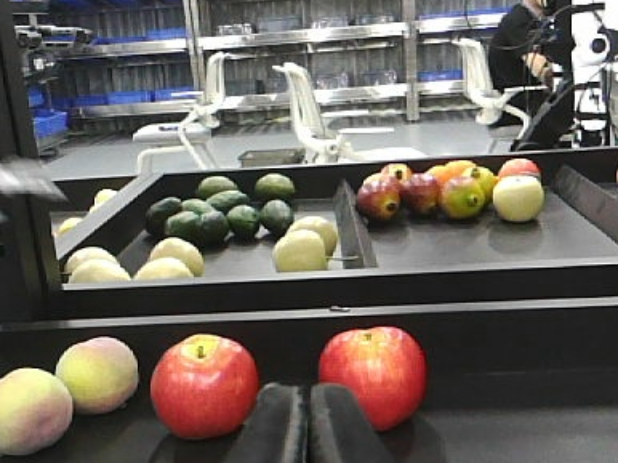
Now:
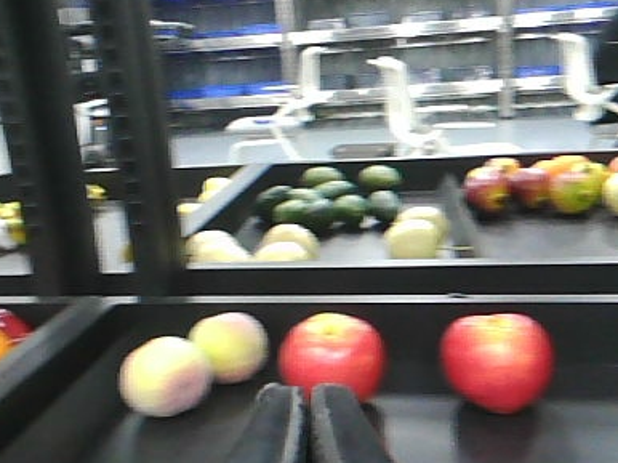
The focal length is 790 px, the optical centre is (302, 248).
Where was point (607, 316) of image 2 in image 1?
[483, 324]
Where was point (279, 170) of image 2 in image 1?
[173, 180]
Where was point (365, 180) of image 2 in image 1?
[260, 189]
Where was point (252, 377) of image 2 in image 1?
[121, 406]
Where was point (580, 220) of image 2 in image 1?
[469, 224]
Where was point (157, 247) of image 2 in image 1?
[23, 269]
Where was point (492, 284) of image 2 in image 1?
[375, 295]
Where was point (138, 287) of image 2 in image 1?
[0, 313]
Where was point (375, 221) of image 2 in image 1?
[267, 232]
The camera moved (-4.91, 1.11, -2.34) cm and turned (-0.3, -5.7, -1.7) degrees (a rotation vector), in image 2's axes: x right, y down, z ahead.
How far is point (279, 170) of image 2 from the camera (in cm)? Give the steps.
Same point in image 1: (173, 180)
Lens distortion: small
Without the rotation = (173, 180) rotated by (0.3, 5.7, 1.7) degrees = (255, 174)
Parallax in x = 255 − 279 = -24 px
Pixels from centre = 255 − 302 = -47 px
Depth = (focal length × move right − pixels from centre × move ahead) ÷ parallax = (790 × (-4.91) − (-47) × (-2.34)) ÷ (-24) = (-3878.9 − 109.98) ÷ (-24) = -3988.88 ÷ (-24) = 166.2 cm
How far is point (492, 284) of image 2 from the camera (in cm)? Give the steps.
Same point in image 1: (375, 295)
Lens distortion: small
Without the rotation = (375, 295) rotated by (0.3, 5.7, 1.7) degrees = (454, 295)
Parallax in x = 454 − 492 = -38 px
Pixels from centre = 454 − 302 = 152 px
Depth = (focal length × move right − pixels from centre × move ahead) ÷ parallax = (790 × (-4.91) − 152 × (-2.34)) ÷ (-38) = (-3878.9 − (-355.68)) ÷ (-38) = -3523.22 ÷ (-38) = 92.7 cm
